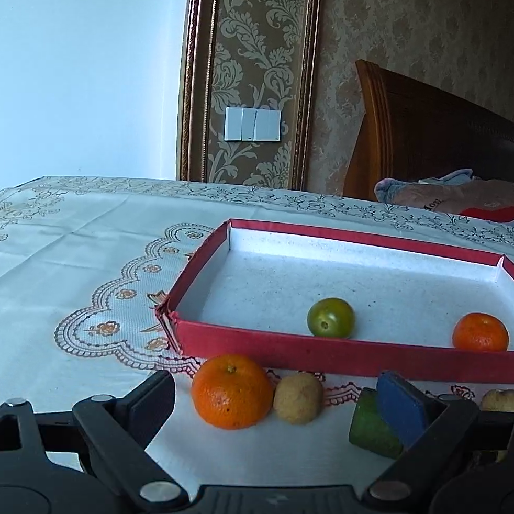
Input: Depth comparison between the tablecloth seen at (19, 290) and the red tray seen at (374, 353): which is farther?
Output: The tablecloth.
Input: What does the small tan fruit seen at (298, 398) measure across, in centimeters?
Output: Around 2.8 cm.
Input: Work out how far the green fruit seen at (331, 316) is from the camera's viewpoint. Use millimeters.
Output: Around 266 mm.
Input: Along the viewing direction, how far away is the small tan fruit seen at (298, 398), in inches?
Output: Around 7.9 in.
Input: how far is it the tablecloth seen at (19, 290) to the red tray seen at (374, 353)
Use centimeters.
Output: Around 30.3 cm.
